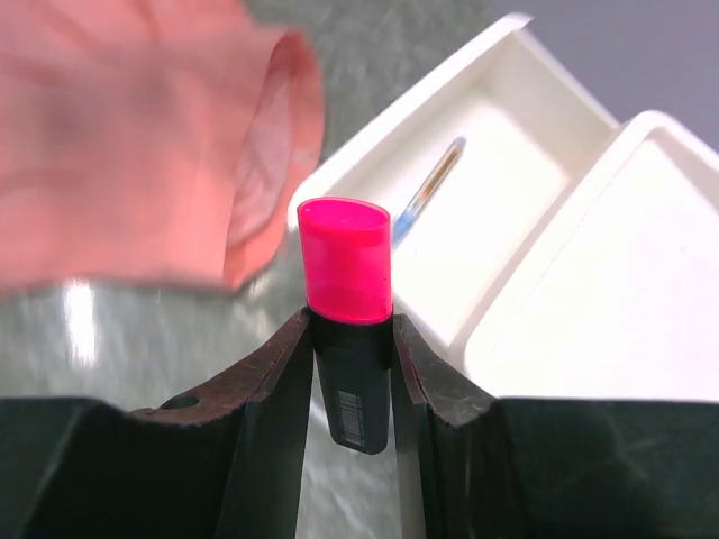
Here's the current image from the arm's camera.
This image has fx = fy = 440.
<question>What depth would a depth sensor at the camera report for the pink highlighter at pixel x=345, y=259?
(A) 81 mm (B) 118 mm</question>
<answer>B</answer>
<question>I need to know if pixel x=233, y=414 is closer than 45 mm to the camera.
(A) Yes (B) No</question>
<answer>B</answer>
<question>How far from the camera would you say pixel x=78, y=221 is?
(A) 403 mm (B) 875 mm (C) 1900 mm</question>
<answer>A</answer>
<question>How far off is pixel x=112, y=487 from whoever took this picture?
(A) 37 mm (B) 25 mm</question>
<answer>A</answer>
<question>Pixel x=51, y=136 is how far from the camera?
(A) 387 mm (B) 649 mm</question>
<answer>A</answer>
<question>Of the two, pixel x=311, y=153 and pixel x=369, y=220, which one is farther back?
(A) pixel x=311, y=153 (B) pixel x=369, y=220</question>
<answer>A</answer>
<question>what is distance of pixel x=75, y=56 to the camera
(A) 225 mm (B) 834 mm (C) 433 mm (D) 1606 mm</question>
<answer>C</answer>
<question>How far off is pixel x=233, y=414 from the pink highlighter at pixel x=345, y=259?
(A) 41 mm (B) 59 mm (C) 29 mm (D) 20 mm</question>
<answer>B</answer>
